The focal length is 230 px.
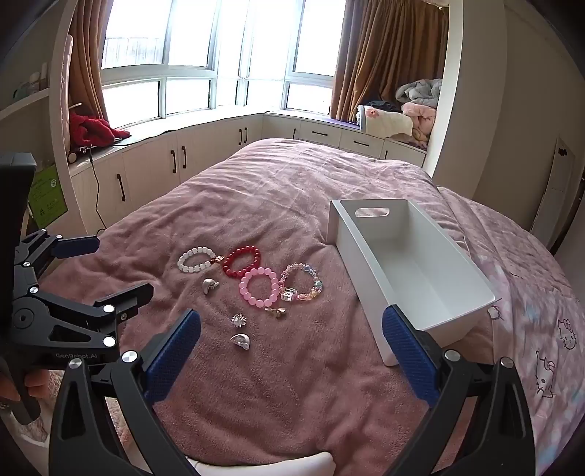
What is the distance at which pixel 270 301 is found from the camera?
1.084 feet

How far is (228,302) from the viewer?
0.320m

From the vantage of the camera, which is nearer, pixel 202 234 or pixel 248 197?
pixel 202 234

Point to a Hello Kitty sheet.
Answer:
(548, 330)

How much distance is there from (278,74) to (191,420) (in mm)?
2827

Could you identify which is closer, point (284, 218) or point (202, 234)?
point (202, 234)

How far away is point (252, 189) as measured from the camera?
1.913 ft

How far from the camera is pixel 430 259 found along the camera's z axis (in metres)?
0.364

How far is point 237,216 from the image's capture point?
1.587ft

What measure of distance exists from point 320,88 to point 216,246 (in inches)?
93.53

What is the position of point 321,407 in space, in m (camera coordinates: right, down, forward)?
(0.035, 0.195, 0.214)

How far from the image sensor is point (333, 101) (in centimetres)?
193.1

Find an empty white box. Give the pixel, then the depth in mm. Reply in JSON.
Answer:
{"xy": [369, 264], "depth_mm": 274}

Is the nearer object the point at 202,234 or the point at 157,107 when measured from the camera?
the point at 202,234

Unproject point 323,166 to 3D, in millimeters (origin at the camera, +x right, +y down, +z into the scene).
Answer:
(111, -279, 775)

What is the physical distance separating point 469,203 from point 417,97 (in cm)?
118.1

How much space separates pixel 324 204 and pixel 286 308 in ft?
1.045

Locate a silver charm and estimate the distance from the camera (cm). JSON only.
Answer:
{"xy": [209, 285], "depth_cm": 33.3}

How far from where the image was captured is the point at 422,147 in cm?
153.5

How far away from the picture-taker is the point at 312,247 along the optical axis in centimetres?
43.5
